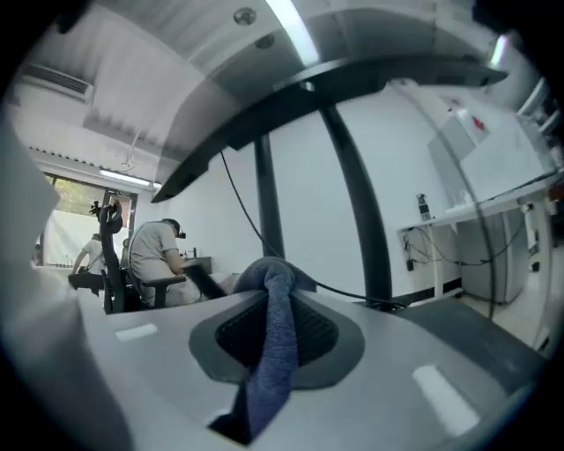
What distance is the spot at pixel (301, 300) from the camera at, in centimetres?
approximately 8.1cm
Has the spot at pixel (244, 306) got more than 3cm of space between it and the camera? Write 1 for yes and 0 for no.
1
